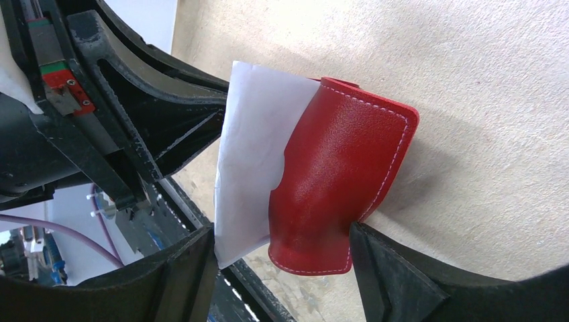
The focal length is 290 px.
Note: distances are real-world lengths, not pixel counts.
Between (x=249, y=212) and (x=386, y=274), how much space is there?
0.073 m

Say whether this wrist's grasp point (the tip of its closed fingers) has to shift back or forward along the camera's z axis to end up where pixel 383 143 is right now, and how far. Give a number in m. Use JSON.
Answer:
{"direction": "back", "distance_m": 0.031}

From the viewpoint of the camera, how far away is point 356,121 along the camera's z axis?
0.118 metres

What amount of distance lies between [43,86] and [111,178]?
57mm

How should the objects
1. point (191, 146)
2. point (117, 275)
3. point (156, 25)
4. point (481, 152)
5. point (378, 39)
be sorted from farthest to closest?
point (156, 25) > point (191, 146) > point (378, 39) > point (481, 152) > point (117, 275)

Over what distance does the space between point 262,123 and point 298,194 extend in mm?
38

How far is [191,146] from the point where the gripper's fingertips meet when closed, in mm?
86

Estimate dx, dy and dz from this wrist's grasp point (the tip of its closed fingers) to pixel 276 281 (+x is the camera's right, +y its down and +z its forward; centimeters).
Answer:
(-0.8, 5.9, 9.0)

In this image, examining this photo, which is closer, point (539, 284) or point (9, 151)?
point (539, 284)

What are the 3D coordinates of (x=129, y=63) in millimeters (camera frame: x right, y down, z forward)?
(-63, -40, 114)

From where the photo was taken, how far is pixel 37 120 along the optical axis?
0.099 metres

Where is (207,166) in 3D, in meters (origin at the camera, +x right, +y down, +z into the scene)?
(-0.076, 0.002, 0.269)

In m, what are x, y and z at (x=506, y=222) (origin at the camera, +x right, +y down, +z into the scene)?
(0.097, 0.026, 0.129)

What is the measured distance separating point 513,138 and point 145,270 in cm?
14.7

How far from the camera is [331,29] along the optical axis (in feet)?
0.548

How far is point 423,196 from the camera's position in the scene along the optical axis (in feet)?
0.493

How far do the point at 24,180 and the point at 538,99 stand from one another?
218 millimetres

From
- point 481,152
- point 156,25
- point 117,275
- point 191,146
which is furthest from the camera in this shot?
point 156,25

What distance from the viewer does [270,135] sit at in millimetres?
133

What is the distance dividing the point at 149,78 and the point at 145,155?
0.045 m

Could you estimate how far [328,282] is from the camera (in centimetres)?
20.1

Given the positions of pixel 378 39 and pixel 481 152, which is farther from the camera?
pixel 378 39

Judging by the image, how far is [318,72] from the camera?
0.582ft

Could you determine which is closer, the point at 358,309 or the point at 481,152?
the point at 481,152

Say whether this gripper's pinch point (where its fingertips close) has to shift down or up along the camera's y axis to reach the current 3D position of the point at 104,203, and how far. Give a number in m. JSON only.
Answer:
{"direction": "down", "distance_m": 0.024}

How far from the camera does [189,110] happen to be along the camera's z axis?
0.166m

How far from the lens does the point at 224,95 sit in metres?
0.179
